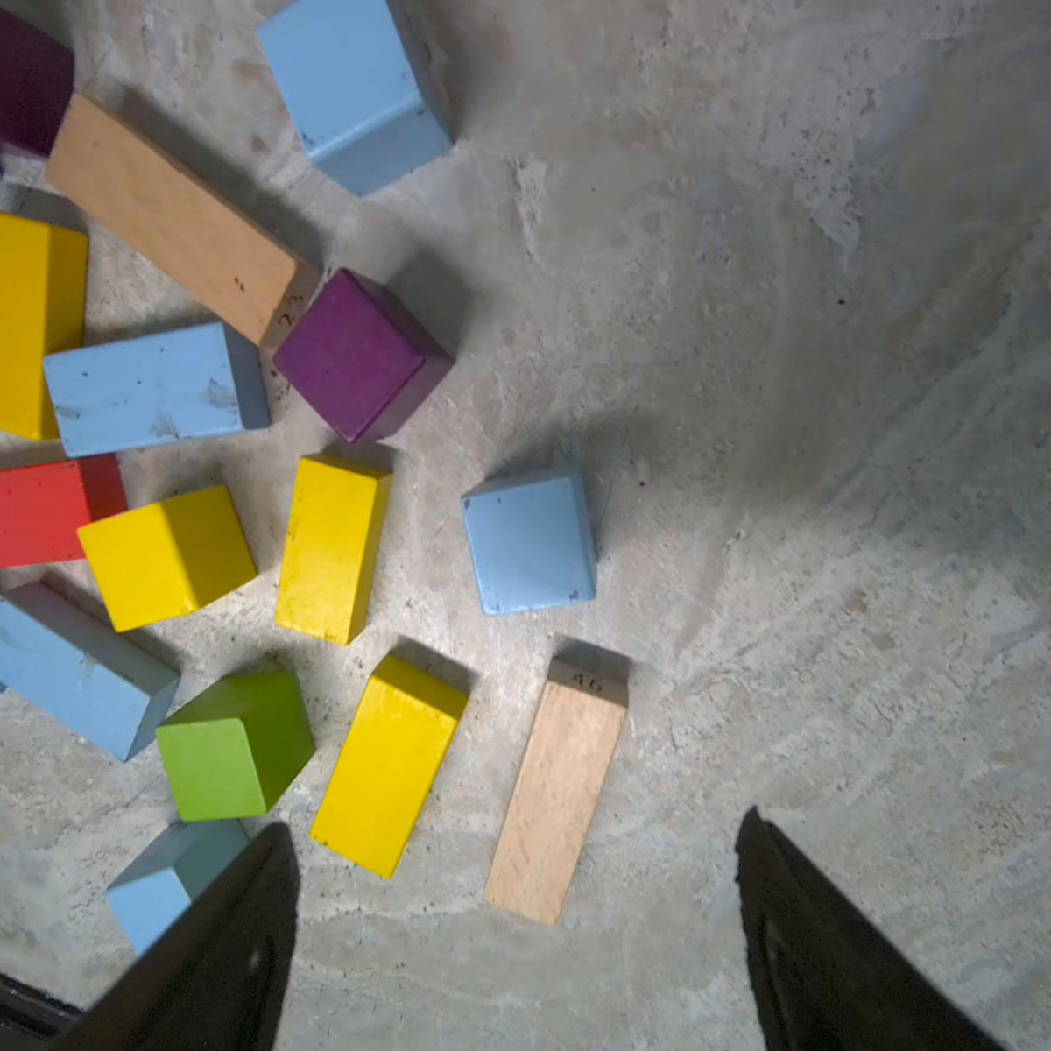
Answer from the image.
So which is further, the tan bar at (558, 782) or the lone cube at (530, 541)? The tan bar
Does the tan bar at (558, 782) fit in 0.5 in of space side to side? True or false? False
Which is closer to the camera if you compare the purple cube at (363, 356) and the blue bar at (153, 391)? The purple cube
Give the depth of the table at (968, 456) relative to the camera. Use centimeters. 15.7 cm
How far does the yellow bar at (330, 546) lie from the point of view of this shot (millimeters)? 175 mm
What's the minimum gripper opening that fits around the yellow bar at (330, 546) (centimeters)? 2.8 cm
